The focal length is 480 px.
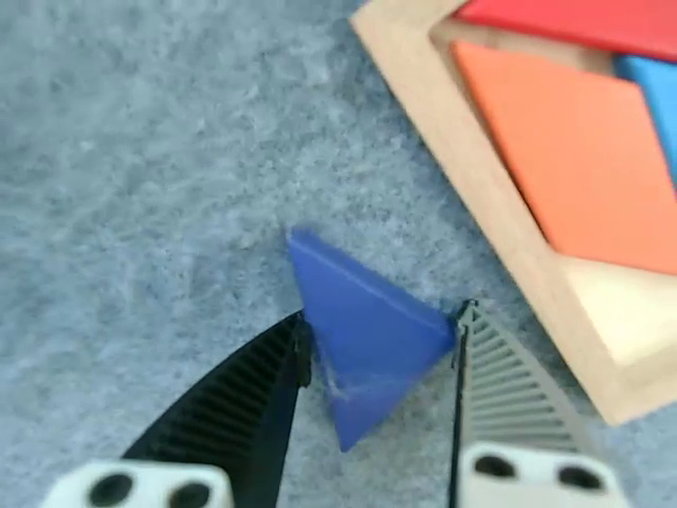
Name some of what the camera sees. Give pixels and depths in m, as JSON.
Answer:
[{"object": "dark blue wooden triangle", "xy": [360, 349], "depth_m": 0.116}, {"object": "square wooden tray", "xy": [465, 158], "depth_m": 0.092}]

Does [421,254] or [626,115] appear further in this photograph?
[421,254]

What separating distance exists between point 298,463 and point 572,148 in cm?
11.2

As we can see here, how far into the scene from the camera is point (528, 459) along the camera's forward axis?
0.07 meters

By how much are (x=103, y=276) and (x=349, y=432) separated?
7.4cm

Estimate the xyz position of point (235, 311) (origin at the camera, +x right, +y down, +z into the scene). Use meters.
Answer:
(-0.026, 0.014, 0.118)

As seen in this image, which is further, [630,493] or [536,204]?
[630,493]

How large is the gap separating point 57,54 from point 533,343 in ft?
0.41

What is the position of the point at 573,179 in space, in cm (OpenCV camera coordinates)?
(4.5, -1.4, 9.3)

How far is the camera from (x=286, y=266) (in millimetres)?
112

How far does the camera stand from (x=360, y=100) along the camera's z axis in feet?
0.31

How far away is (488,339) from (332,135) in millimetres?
56

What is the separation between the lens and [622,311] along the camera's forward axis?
11.6 cm

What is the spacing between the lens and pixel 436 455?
141mm

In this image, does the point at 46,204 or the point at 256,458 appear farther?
the point at 46,204

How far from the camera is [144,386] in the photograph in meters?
0.13

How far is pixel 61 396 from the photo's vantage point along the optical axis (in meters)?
0.13

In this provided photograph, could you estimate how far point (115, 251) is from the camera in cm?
11.0
